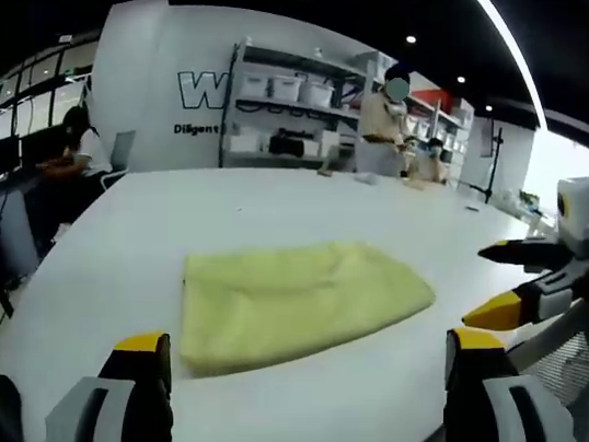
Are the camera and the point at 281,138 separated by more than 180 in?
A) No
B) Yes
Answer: A)
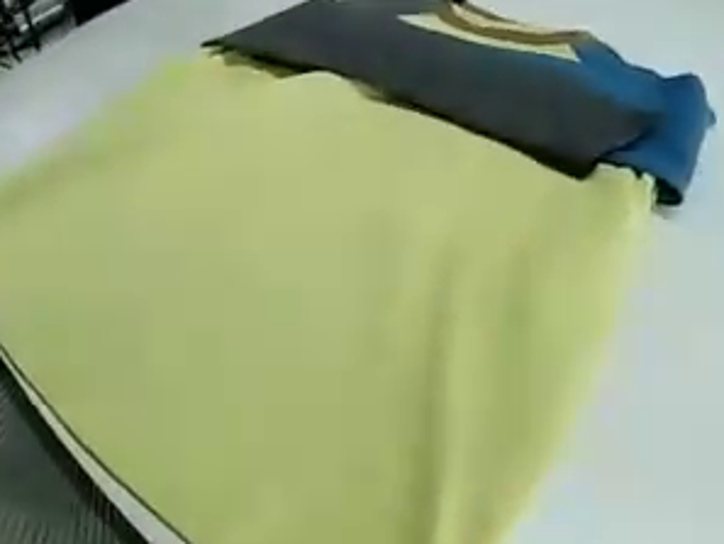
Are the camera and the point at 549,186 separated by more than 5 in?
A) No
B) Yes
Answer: B)
